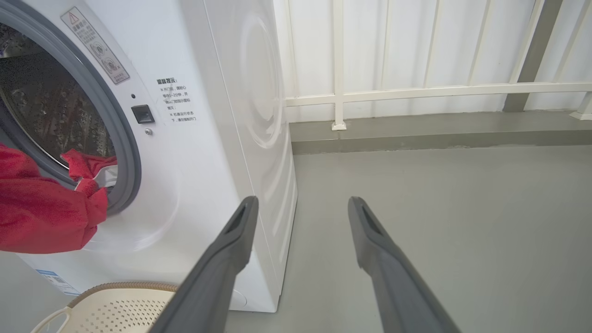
In this image, the depth of the spot at pixel [153, 178] is roughly 33.8 cm.
Measured from the camera, the farther of the spot at pixel [132, 276] and the spot at pixel [485, 77] is the spot at pixel [485, 77].
From where the picture was taken, the spot at pixel [466, 107] is about 122.2 cm away.
The range from the camera to the spot at pixel [319, 229] is 73.7 cm.
The spot at pixel [208, 61] has a depth from the camera of 24.5 cm.
The straight-line distance between the spot at pixel [319, 229] and the spot at pixel [413, 91] is 85.3 cm.
